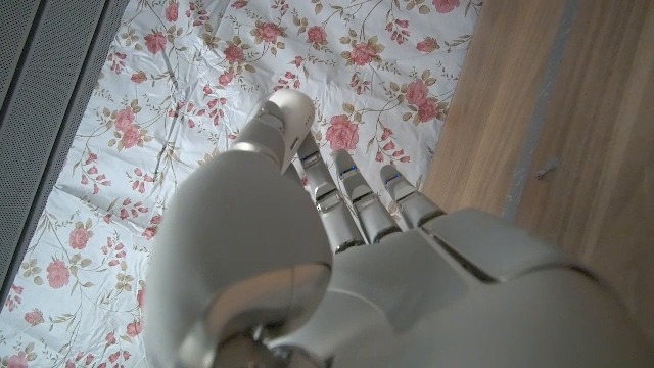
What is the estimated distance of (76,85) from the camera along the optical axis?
3.617 ft

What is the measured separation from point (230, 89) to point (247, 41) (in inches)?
4.95

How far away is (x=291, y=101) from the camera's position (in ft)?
0.439

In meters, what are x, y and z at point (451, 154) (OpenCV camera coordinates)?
(0.231, -0.057, 0.407)

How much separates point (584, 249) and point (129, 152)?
789 millimetres

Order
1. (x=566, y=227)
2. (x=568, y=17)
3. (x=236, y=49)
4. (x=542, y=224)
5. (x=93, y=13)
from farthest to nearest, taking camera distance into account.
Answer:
(x=93, y=13) > (x=236, y=49) > (x=568, y=17) > (x=542, y=224) > (x=566, y=227)

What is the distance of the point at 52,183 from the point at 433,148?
5.516 ft

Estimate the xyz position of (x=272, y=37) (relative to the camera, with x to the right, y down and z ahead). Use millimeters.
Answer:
(-125, -352, 574)

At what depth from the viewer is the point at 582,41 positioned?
0.212 meters

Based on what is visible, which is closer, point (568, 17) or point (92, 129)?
point (568, 17)

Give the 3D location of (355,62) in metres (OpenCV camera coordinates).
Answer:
(0.081, -0.285, 0.557)

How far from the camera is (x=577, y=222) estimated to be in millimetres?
165

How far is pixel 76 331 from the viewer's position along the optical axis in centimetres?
52.3

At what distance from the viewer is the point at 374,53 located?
0.554m

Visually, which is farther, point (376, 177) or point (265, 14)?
point (265, 14)

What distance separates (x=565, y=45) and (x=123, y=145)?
0.821 meters

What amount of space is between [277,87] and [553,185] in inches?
20.91

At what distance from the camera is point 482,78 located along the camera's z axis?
1.257 ft

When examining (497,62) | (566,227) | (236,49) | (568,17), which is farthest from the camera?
(236,49)

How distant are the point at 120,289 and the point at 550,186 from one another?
78.0 centimetres

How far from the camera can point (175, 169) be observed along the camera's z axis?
563 mm

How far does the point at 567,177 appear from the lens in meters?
0.184

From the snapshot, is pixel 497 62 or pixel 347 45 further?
pixel 347 45
